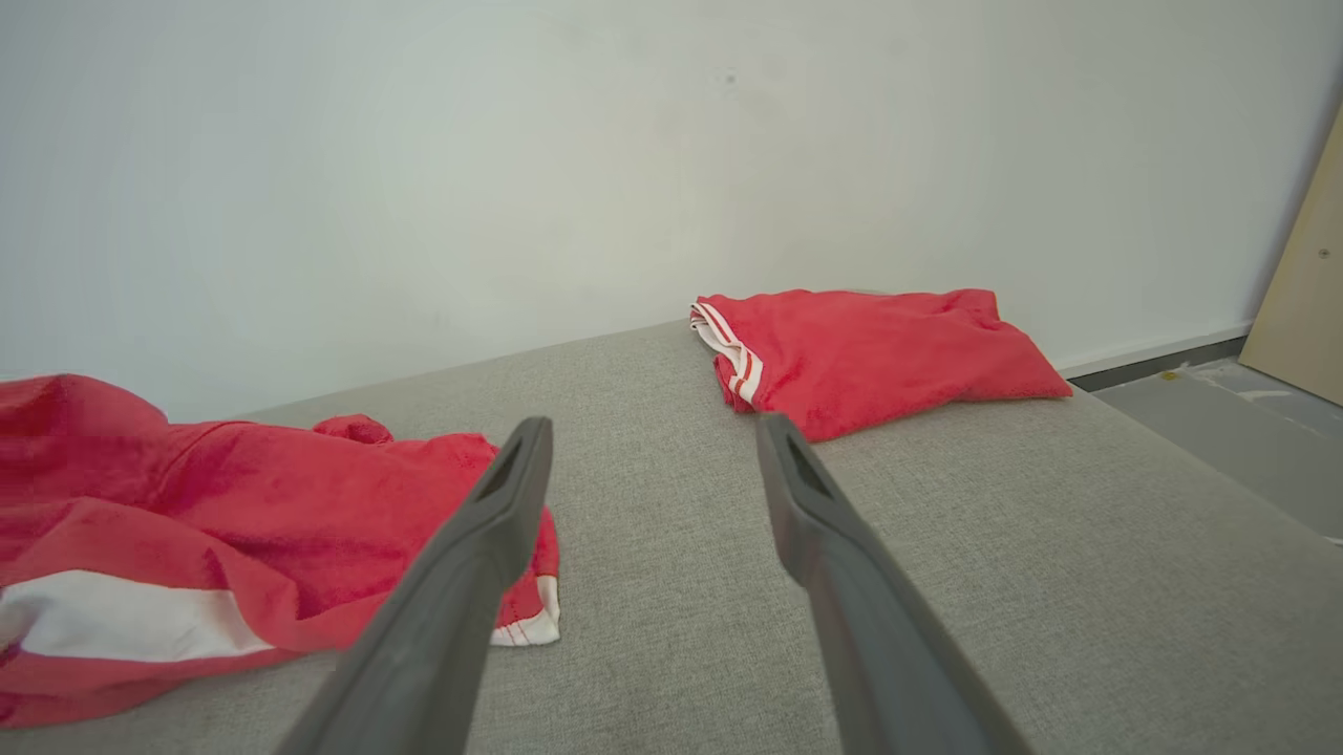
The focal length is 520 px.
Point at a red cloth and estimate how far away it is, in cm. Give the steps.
Pixel: (846, 360)
Edges: (717, 371), (1038, 350)
Size in the image = √((1038 − 717)² + (371 − 350)²) = 322 px
Physical size ≈ 20.7 cm
Distance = focal length × physical size / size in the image = 520 × 20.7 / 322 = 33.4 cm
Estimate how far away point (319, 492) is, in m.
0.235
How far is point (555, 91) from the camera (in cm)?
52.7
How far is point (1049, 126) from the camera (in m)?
0.622
